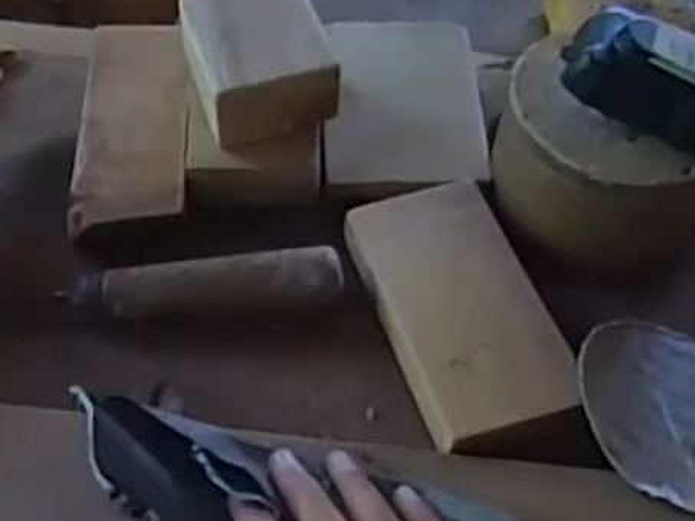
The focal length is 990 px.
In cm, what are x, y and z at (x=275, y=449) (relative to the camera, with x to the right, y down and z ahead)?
(-3.2, 7.7, 41.2)

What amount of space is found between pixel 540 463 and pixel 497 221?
0.133 m

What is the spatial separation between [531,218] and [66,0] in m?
0.537

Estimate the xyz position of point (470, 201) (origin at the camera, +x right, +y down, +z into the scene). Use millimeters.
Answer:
(57, -30, 494)

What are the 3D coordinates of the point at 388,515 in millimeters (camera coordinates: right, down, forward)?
(13, 95, 383)

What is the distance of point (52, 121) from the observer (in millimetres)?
549

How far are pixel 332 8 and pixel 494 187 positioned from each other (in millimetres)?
296

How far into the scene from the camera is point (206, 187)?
482mm

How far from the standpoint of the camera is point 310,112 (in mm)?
479

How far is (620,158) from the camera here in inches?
17.62

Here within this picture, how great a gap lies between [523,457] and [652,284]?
13.3cm

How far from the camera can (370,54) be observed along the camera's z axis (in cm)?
54.0

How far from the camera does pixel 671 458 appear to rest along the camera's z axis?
428 mm

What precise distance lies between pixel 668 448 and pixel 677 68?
158 mm

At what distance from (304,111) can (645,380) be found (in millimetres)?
195

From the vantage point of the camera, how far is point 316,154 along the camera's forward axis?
0.499 meters

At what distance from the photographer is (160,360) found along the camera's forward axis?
458 millimetres

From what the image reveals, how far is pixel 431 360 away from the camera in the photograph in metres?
0.438
